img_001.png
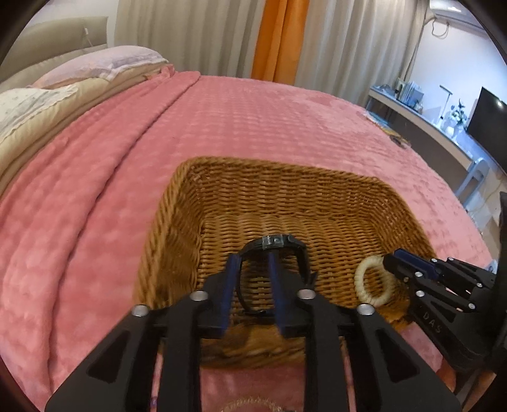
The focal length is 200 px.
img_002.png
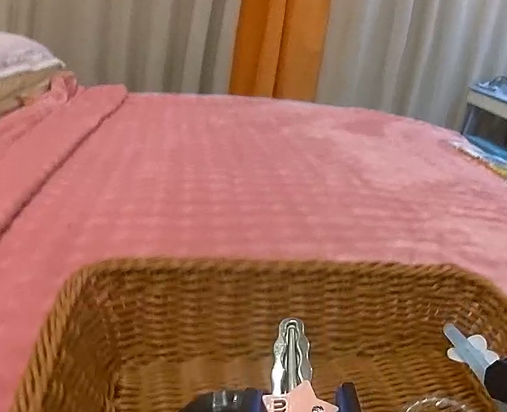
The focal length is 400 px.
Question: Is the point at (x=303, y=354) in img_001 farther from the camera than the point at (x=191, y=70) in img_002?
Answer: Nope.

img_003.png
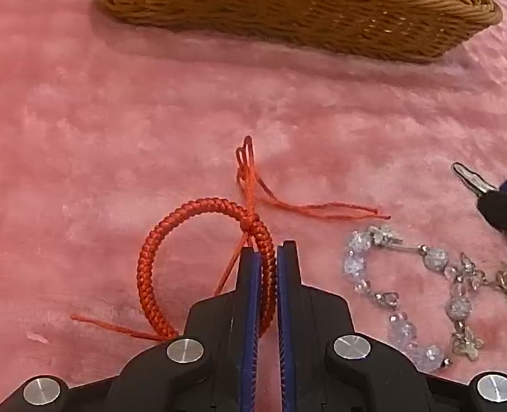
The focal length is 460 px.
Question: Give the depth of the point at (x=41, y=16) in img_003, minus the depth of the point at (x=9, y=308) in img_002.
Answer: -4.7 centimeters.

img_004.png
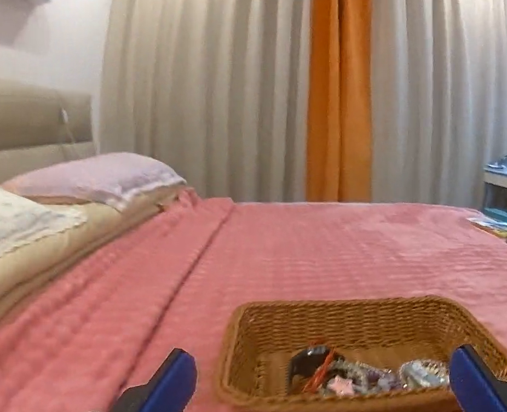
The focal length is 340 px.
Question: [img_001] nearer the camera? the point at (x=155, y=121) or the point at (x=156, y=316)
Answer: The point at (x=156, y=316).

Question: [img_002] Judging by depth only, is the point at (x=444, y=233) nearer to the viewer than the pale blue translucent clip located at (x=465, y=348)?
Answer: Nope.

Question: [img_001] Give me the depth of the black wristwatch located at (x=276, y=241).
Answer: About 14.2 centimeters.

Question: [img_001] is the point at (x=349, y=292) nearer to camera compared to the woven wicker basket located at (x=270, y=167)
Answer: Yep.

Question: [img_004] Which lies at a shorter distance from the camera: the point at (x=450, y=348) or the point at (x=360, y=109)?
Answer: The point at (x=450, y=348).

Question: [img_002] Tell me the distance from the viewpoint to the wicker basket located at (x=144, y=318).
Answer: About 23.5 centimeters.

